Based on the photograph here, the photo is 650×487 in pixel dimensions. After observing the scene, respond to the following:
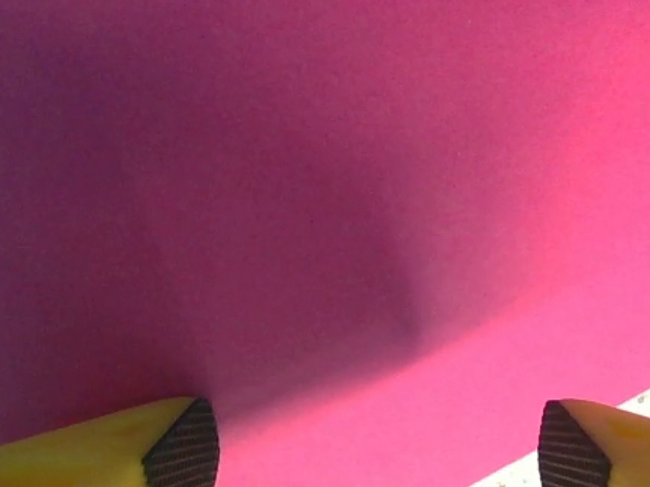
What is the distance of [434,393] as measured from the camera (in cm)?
11.1

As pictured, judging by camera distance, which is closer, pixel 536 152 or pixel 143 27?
pixel 143 27

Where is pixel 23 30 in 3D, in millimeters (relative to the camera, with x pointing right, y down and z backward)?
(-37, -26, -73)

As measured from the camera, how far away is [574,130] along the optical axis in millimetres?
104

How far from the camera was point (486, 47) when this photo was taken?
3.66 inches

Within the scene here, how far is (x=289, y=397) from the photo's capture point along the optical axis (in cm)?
10.1

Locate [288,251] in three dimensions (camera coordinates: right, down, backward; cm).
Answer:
(-0.6, 0.1, -9.3)

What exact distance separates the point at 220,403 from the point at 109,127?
0.046 meters

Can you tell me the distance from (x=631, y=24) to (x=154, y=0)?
82 millimetres

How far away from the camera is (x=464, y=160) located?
0.098 metres

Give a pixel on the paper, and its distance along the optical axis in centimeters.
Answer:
(367,152), 9.2 centimeters

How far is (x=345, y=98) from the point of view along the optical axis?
88mm

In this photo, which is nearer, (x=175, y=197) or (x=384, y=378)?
(x=175, y=197)

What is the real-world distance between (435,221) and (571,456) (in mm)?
42

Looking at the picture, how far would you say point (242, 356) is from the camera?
9.6cm

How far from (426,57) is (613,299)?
0.220 feet

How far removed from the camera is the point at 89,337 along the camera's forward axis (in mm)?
87

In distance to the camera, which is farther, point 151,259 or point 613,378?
point 613,378
